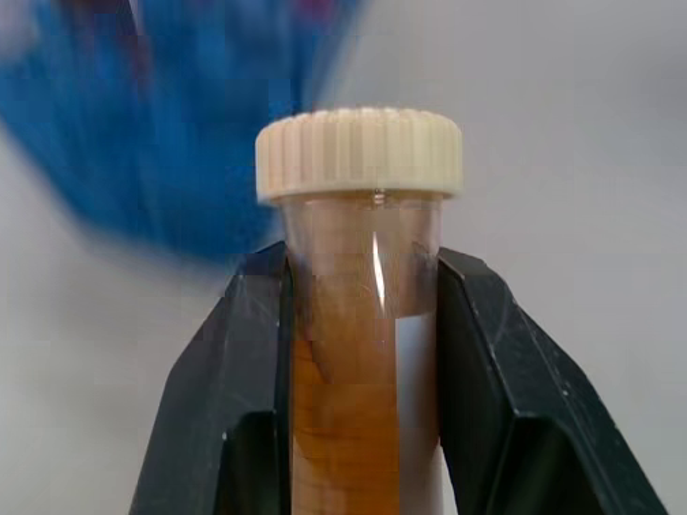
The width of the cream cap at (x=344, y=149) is 12 mm.
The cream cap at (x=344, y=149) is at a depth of 77 mm.
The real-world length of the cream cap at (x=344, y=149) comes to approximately 32 mm.
